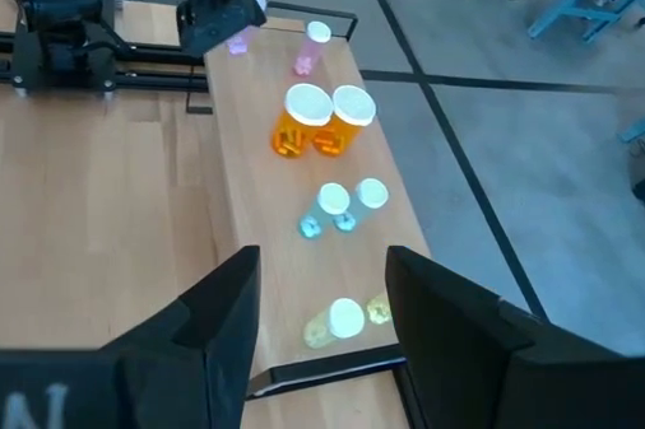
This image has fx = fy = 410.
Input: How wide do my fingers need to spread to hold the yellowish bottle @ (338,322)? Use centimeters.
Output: 2 centimeters
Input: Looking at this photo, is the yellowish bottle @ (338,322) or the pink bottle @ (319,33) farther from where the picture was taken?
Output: The pink bottle
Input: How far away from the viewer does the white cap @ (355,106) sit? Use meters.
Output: 0.40 meters
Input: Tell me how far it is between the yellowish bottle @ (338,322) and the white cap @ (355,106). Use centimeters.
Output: 21 centimeters
